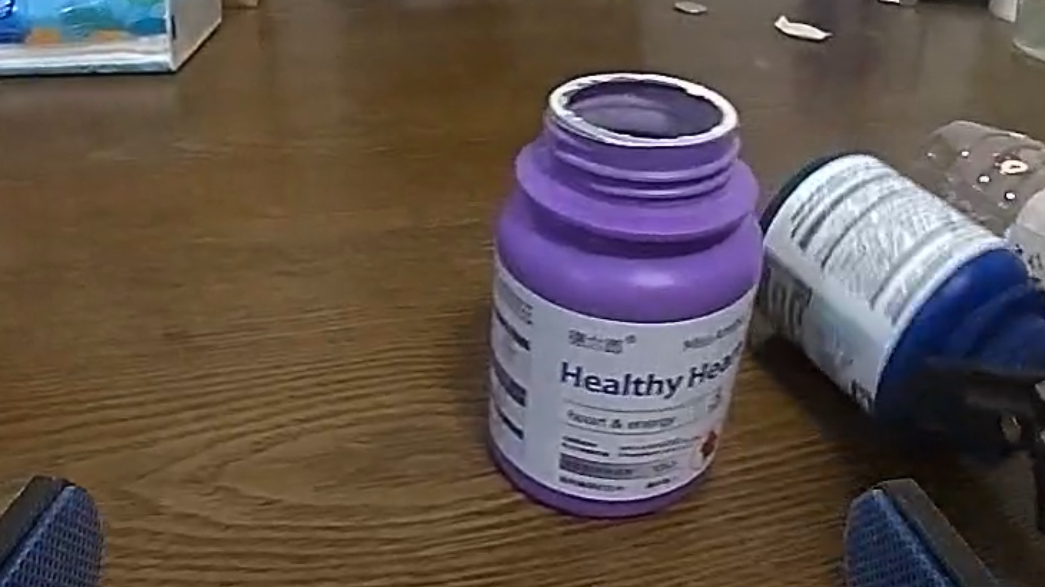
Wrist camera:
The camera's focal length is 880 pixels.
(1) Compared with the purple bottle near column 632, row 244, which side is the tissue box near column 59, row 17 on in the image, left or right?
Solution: left
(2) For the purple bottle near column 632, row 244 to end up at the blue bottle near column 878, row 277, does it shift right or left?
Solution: right
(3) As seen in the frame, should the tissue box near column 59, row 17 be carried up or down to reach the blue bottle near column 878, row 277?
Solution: down
